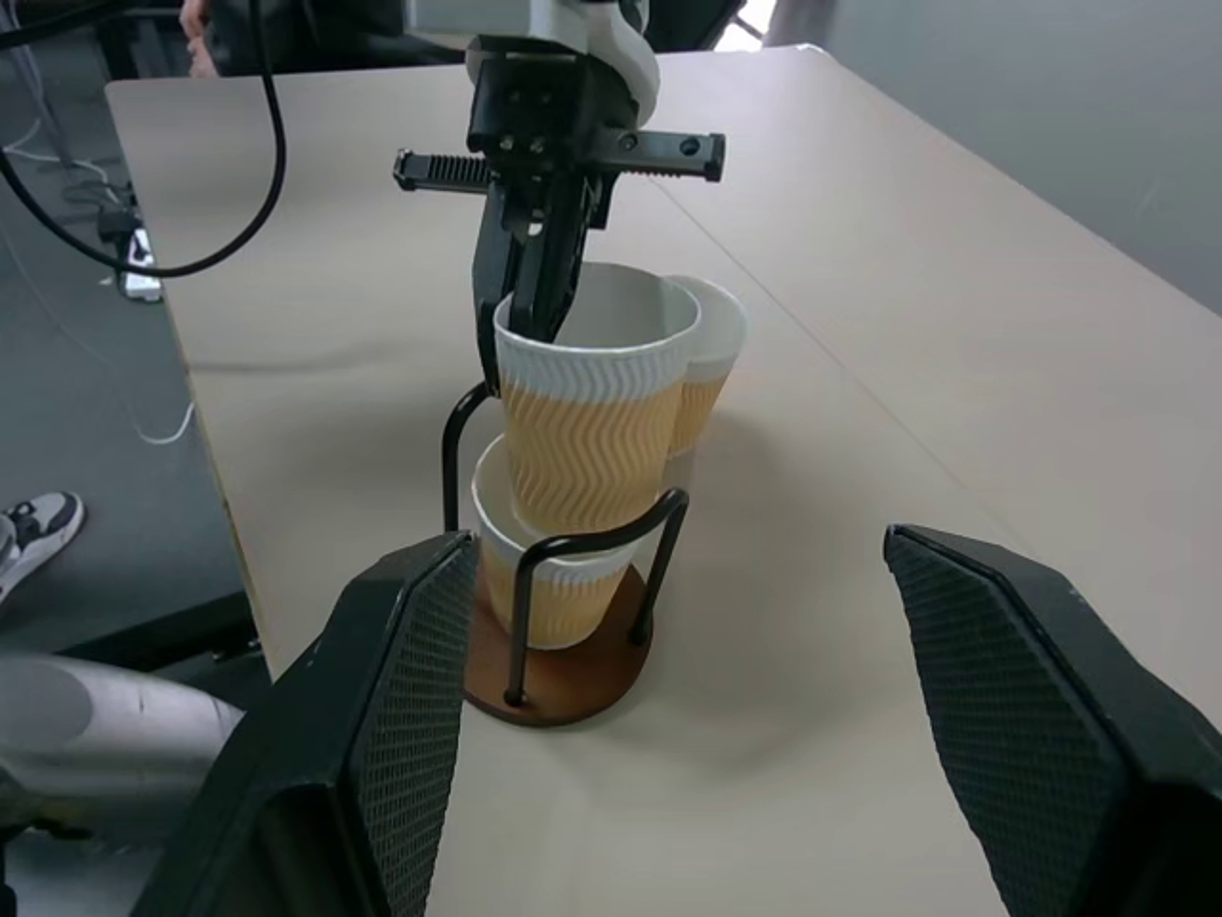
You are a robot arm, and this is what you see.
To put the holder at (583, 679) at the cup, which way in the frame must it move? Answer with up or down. up
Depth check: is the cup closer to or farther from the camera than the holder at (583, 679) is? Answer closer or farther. closer
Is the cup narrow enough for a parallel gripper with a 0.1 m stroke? Yes.
